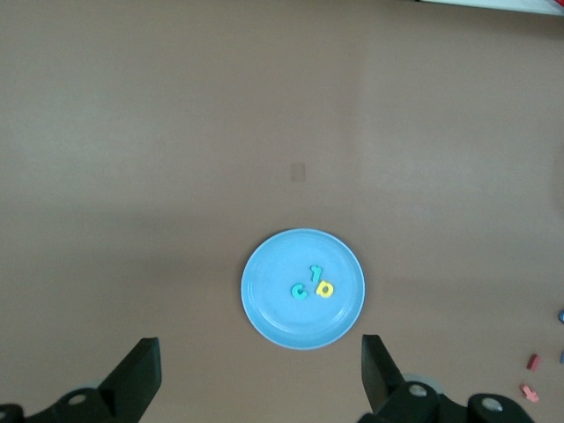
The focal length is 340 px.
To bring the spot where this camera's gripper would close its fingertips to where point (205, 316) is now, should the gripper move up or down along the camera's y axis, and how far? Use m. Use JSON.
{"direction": "down", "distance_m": 0.108}

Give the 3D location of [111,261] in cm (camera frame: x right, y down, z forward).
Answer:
(-28.7, 7.6, 56.3)

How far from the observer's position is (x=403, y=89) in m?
0.54

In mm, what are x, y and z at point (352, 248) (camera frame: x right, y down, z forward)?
(111, 54, 564)

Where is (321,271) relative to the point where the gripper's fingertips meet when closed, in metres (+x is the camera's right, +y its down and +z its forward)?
(0.070, 0.031, 0.398)

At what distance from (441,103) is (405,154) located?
97mm

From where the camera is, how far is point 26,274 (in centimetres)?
56.4

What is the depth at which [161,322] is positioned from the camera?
1.880ft

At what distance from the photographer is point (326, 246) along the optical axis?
557 millimetres

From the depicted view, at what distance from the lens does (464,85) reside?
0.54 meters

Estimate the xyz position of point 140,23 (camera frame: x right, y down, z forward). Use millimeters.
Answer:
(-224, -298, 526)

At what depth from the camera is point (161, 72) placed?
0.53m

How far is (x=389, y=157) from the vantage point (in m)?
0.55

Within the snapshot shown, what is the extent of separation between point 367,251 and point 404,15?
377mm

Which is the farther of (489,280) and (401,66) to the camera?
(489,280)

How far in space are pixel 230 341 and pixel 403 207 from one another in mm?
365

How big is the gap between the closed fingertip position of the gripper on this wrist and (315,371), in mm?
471

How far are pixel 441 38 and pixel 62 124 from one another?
0.62m

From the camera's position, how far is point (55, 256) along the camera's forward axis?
0.56 meters

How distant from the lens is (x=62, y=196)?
55.2 cm

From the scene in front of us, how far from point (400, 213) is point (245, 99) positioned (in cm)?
31.1

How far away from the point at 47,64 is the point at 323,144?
45.3 centimetres

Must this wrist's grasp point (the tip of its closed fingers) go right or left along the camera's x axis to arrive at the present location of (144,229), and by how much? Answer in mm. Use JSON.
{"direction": "left", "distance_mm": 219}
